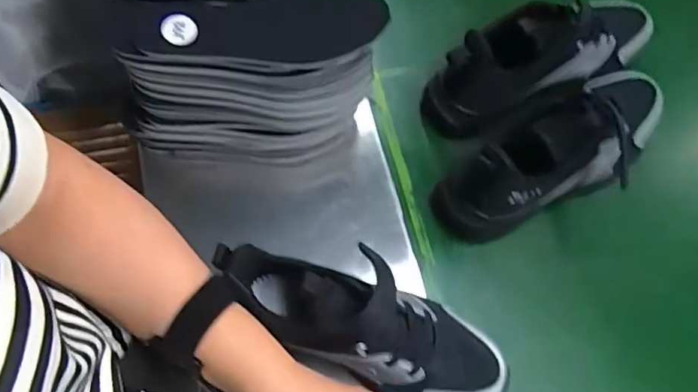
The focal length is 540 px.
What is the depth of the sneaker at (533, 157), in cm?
52.0
